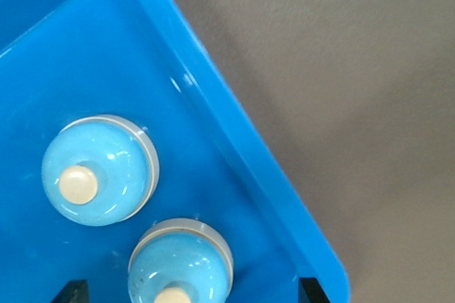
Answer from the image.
To line the gripper up with the blue tray seen at (66, 30), it needs to move 7.5 centimetres to the left.
In the eye-in-hand camera, the up/down gap between the gripper's aim and the blue tray seen at (66, 30) is 12.6 centimetres up.
In the gripper's forward direction, the gap from the tips to the blue tray seen at (66, 30) measures 5.5 centimetres.
